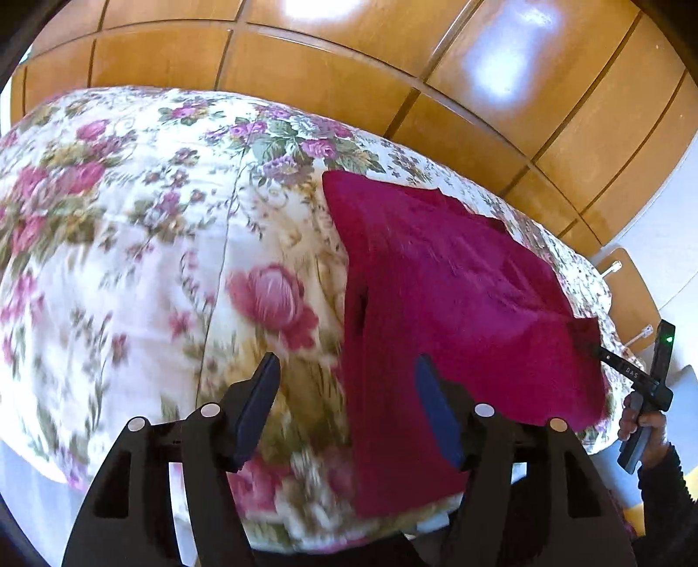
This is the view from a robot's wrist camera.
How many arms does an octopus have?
Eight
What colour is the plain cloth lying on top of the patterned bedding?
Deep magenta
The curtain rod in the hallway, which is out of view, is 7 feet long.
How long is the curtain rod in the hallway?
The curtain rod in the hallway is 7 feet long.
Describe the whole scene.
A bed with a white, flower-patterned cover stands against a wall of shiny wooden panels, and a plain dark pink cloth is spread over part of it. Black gripper jaws reach in from the bottom of the view. On the right, a hand holds a black handheld device near the edge of the cloth.
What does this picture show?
It shows a flowery bed with a dark pink cloth laid on it, seen from behind two black grippers, with a person's hand holding a device at the right.
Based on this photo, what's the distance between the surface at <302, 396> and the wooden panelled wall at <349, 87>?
approx. 0.552m
